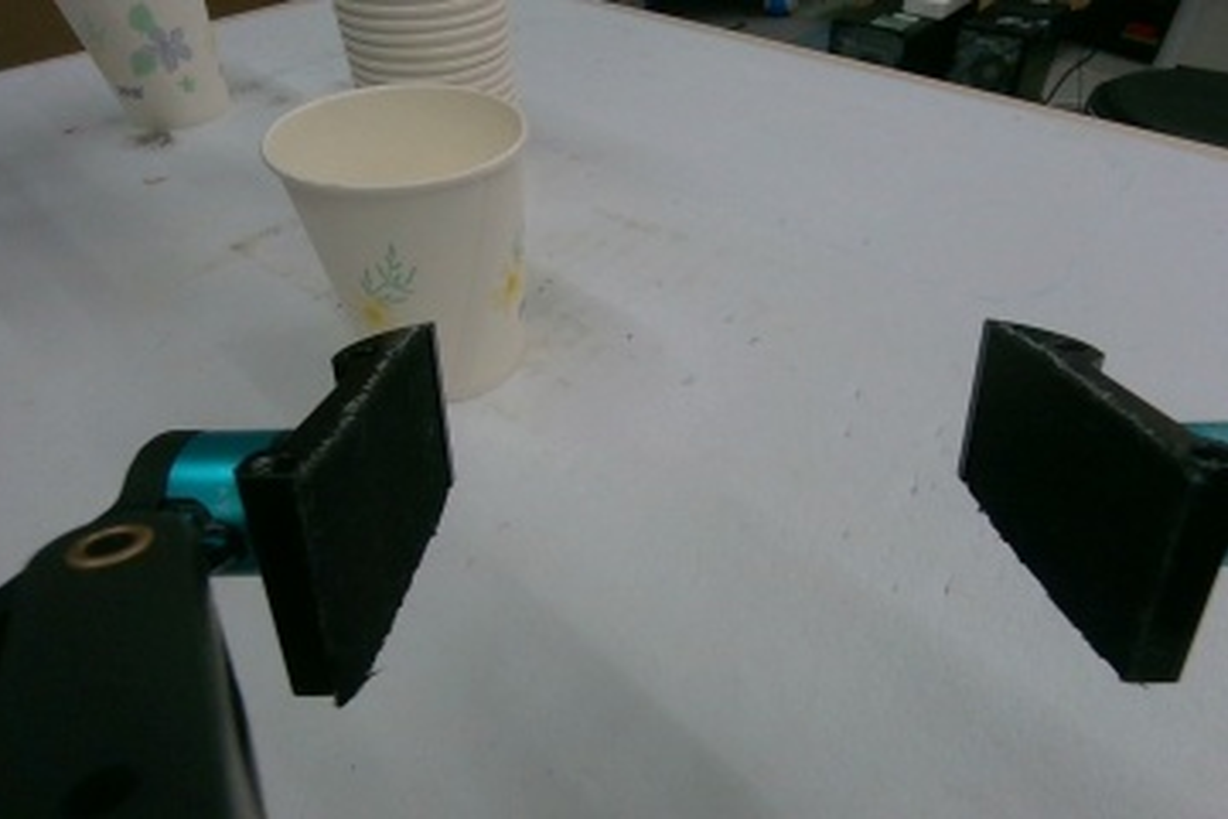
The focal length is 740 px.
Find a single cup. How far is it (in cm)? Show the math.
Pixel: (411, 223)
Edge pixels: (310, 237), (524, 242)
Size in the image = √((524 - 310)² + (242 - 237)²) = 214 px
Actual size ≈ 6.1 cm
Depth = focal length · actual size / size in the image = 740 · 6.1 / 214 = 21.1 cm
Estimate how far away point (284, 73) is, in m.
0.468
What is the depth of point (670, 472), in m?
0.220
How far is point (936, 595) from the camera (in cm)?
18.9
